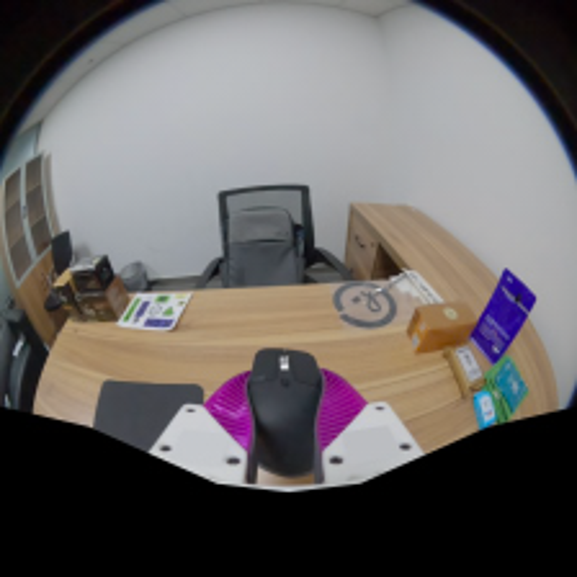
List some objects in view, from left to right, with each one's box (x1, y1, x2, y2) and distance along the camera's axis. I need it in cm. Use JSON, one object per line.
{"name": "brown cardboard box", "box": [77, 276, 129, 322], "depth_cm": 44.2}
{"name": "black mouse pad", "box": [93, 381, 203, 451], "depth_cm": 29.0}
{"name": "white printed paper", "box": [116, 294, 193, 330], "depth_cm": 52.1}
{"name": "black office chair", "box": [196, 185, 353, 288], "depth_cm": 90.5}
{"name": "wooden cabinet", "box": [345, 203, 404, 281], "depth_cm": 104.5}
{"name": "white printed paper", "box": [404, 268, 443, 304], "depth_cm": 54.2}
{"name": "brown cardboard box", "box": [407, 301, 477, 353], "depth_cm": 35.8}

